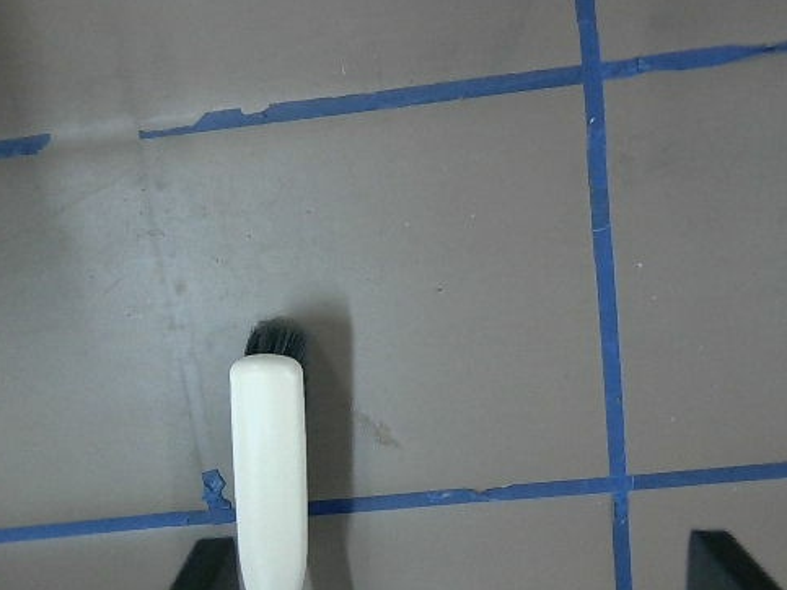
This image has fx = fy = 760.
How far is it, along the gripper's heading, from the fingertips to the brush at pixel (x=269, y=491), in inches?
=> Around 9.4 in.
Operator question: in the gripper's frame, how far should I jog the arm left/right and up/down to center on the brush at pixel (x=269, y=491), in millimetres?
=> Left by 83 mm / down by 83 mm.
